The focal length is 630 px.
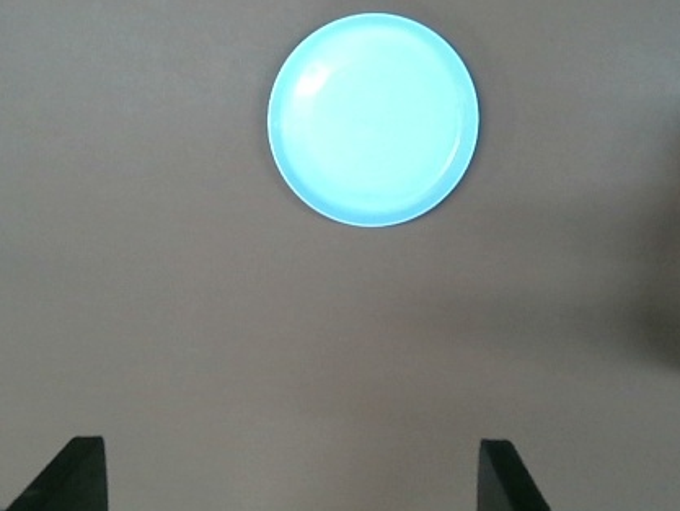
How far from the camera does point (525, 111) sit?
56.1 cm

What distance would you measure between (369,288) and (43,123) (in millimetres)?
346

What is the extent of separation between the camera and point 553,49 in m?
0.549

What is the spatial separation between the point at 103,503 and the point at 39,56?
53.4 cm

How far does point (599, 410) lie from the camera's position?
612 mm

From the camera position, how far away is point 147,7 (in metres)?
0.561

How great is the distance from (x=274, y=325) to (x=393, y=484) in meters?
0.201

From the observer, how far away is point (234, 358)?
624 mm

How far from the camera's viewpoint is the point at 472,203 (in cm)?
58.0

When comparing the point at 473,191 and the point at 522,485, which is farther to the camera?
the point at 473,191

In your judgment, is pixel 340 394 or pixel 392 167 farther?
pixel 340 394

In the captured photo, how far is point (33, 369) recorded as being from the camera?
2.099ft

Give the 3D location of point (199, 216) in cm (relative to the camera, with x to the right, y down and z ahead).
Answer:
(-13.3, -3.7, 59.7)

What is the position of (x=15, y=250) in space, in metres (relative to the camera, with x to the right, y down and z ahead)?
(-0.320, -0.005, 0.615)

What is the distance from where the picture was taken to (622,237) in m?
0.578

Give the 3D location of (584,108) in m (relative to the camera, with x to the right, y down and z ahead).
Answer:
(0.216, -0.130, 0.557)

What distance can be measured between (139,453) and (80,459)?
1.831 feet

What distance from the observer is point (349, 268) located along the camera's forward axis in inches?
23.58

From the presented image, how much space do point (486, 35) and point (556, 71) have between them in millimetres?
69

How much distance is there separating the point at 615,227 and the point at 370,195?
0.736 ft

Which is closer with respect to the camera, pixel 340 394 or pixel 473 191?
pixel 473 191

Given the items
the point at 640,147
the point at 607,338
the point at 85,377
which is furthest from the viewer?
the point at 85,377

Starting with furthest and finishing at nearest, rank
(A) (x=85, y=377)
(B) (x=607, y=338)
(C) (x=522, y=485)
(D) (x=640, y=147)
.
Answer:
(A) (x=85, y=377) > (B) (x=607, y=338) > (D) (x=640, y=147) > (C) (x=522, y=485)
